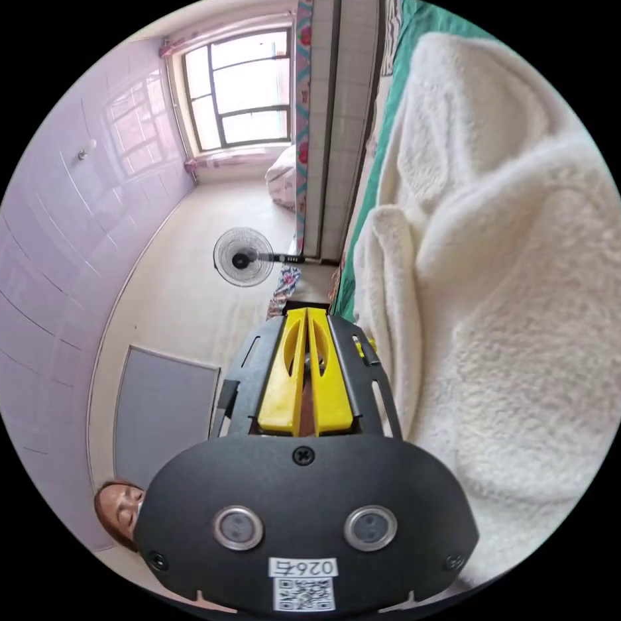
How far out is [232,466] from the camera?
3.9 centimetres

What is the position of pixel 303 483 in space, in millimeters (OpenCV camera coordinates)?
(-2, 46, 37)

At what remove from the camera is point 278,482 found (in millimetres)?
37

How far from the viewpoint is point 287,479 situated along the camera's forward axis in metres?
0.038

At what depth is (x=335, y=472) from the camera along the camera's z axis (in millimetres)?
39

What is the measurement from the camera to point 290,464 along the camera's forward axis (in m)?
0.041

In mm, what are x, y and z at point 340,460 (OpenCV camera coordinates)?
(9, 42, 42)

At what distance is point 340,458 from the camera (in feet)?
0.139

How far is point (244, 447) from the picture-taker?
0.146ft

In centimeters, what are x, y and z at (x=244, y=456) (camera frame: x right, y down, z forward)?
(-1.9, 4.2, 4.2)

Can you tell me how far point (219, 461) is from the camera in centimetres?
4.0

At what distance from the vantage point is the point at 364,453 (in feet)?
0.142
